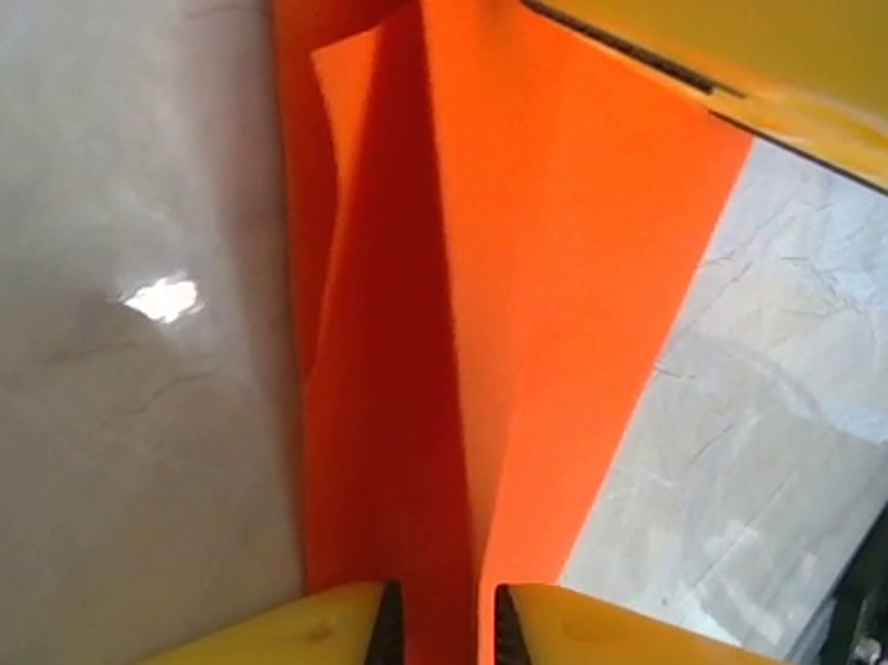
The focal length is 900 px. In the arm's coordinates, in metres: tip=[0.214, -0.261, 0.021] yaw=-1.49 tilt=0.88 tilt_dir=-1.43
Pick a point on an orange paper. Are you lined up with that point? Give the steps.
Orange paper: pixel (520, 265)
Where the gripper would land if it went straight down: (445, 628)
Offset right in the picture ≈ 0.020 m
Offset up in the picture ≈ 0.033 m
Picture right, in the arm's axes = (cos(yaw), sin(yaw)) = (cos(-1.49), sin(-1.49)) = (0.081, -0.997)
Picture up, in the arm's axes = (-sin(yaw), cos(yaw)) = (0.997, 0.081)
Move = offset right * picture right + offset up * picture up = 0.020 * (0.081, -0.997) + 0.033 * (0.997, 0.081) = (0.035, -0.017) m
New position = tip + move = (0.214, -0.261) + (0.035, -0.017) = (0.249, -0.278) m
Distance to move = sqrt(0.035^2 + (-0.017)^2) = 0.039 m
Lined up (within 0.02 m)? 0.039 >= 0.02, so no
